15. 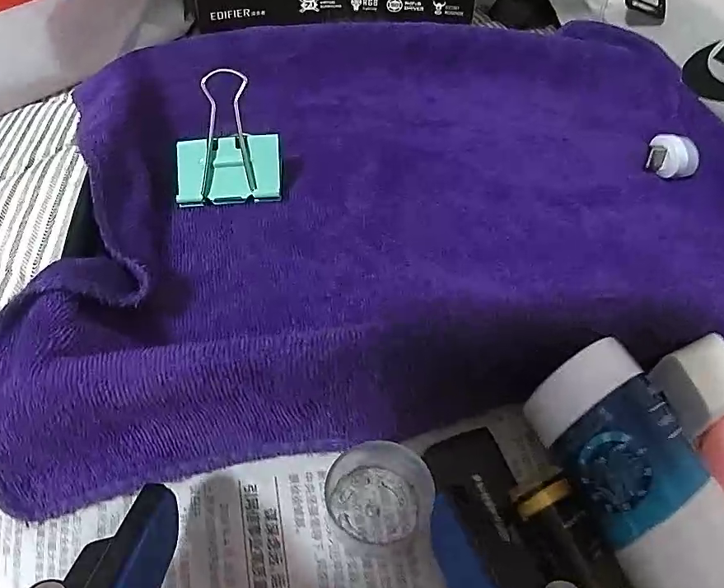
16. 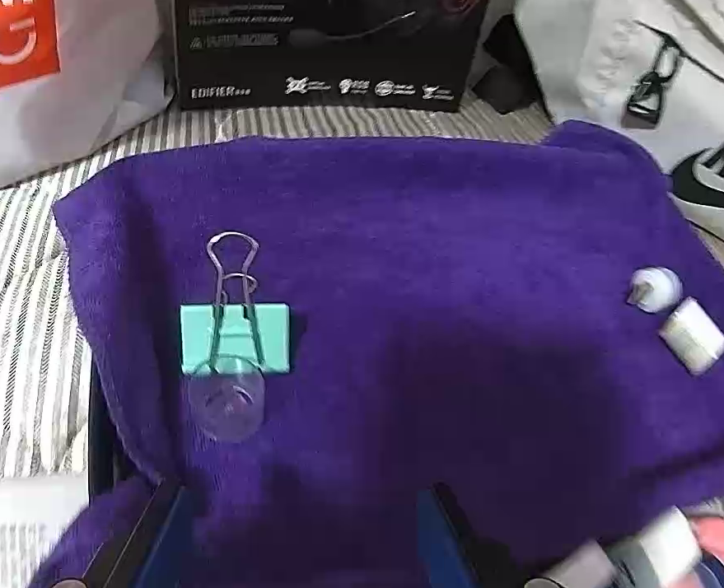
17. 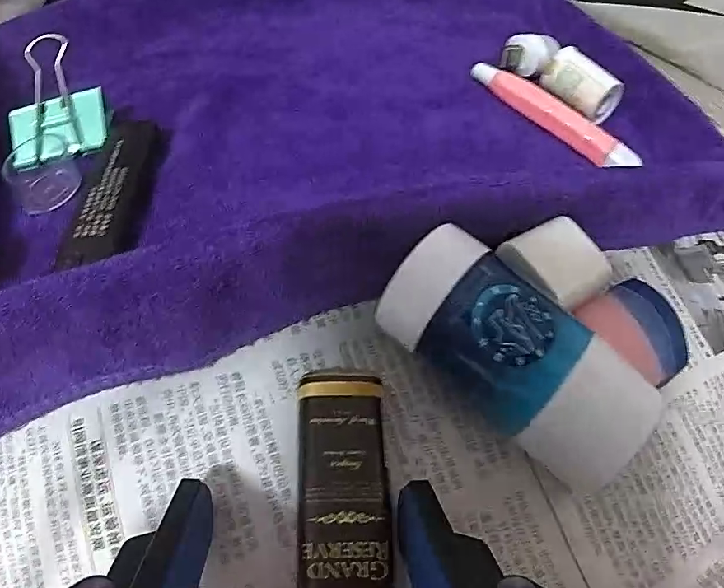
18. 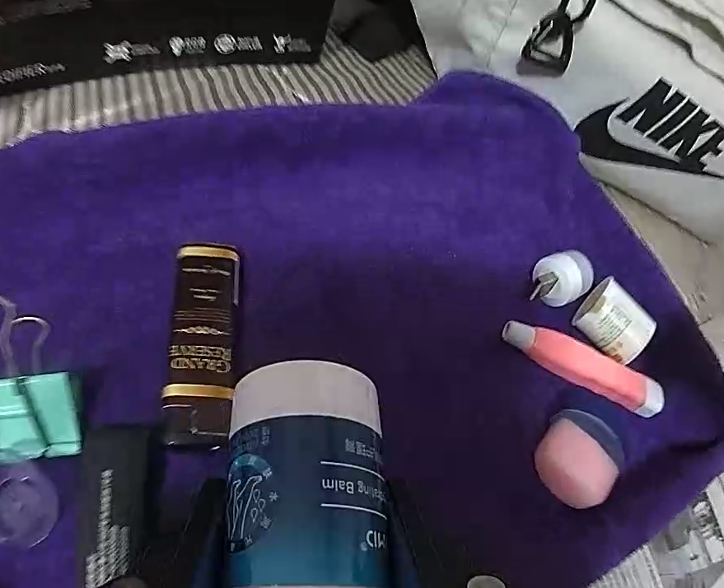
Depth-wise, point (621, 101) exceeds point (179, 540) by 183 mm.
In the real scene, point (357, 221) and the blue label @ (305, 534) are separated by 156 mm, point to point.
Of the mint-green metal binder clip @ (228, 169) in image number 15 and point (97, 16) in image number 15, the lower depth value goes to the mint-green metal binder clip @ (228, 169) in image number 15.
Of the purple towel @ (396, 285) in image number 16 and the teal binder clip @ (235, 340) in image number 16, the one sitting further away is the purple towel.
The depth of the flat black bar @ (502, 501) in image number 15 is 118 mm.
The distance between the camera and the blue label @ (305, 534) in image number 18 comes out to 85 mm.
